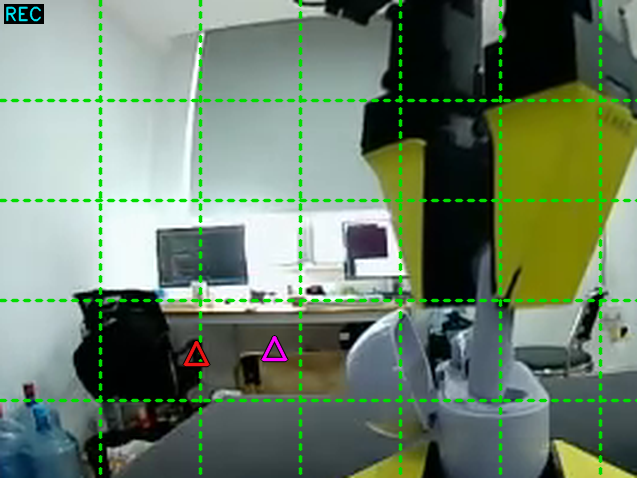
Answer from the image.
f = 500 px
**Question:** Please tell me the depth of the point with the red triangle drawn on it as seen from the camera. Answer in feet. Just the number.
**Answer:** 7.3

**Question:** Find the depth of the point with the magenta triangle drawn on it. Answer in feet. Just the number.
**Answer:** 9.1

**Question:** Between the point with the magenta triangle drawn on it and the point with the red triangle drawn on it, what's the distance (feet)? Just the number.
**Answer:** 2.1

